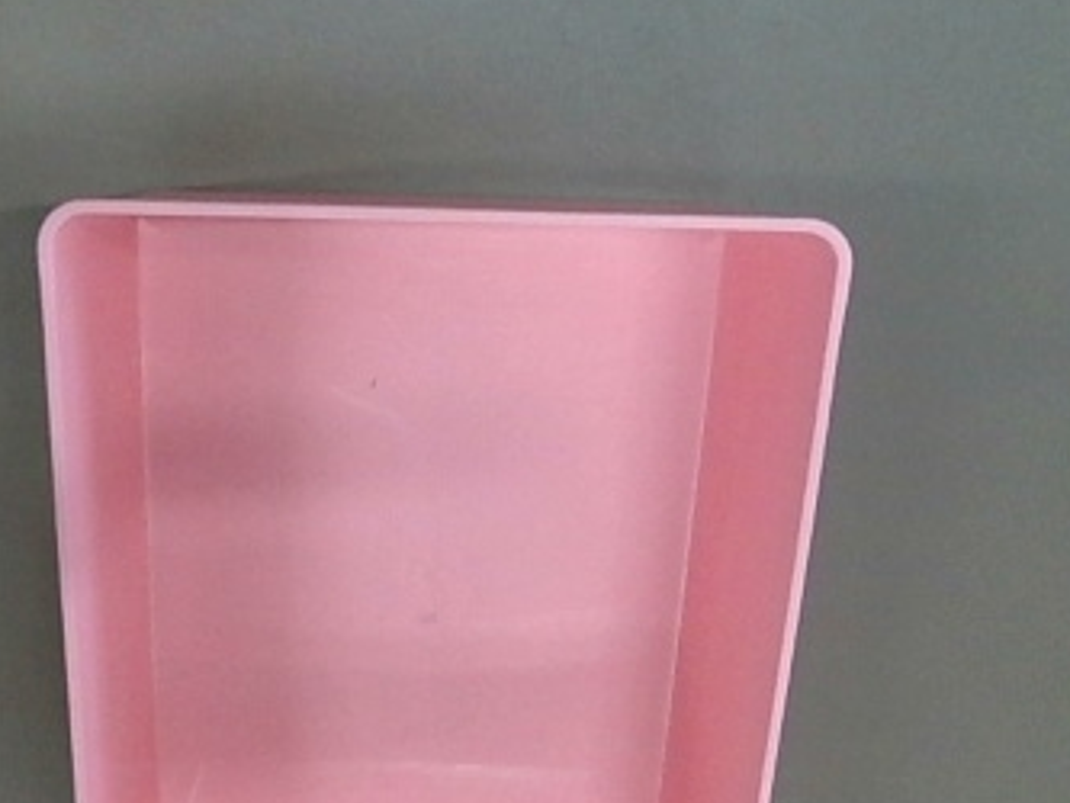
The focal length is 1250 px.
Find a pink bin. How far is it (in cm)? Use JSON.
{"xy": [753, 566], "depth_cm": 43.5}
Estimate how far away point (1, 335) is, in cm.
47.0
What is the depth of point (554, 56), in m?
0.437
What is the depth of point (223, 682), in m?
0.521
